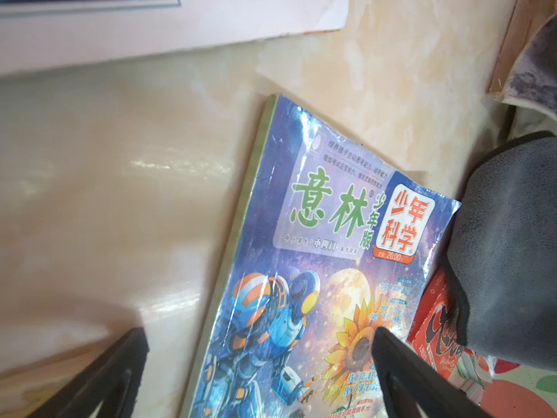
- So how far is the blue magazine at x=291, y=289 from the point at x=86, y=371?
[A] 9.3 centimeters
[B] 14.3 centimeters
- A
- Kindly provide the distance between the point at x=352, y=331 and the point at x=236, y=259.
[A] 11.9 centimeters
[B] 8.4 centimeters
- A
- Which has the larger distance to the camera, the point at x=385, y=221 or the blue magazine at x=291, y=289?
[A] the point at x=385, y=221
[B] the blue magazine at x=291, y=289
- A
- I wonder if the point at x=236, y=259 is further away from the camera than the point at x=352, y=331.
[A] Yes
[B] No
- B
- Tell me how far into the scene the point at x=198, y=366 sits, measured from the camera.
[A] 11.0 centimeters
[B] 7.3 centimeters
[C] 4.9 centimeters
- A
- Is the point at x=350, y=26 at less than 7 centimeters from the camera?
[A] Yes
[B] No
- B
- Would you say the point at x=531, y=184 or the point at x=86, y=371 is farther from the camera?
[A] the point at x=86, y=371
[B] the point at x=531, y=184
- B
